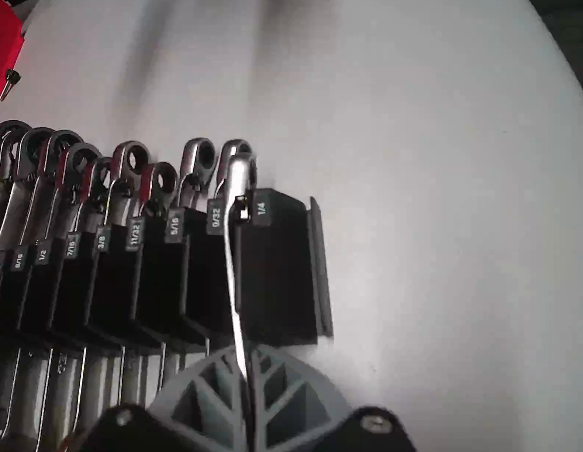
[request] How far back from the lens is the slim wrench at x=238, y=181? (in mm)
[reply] About 144 mm
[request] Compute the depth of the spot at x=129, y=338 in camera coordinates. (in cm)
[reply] About 11.9 cm
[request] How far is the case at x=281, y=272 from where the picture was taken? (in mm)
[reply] About 123 mm
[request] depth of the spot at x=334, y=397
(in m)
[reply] About 0.084 m
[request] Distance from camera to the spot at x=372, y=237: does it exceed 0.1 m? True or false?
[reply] True
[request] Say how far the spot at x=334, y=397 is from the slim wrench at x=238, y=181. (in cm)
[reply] About 9.0 cm
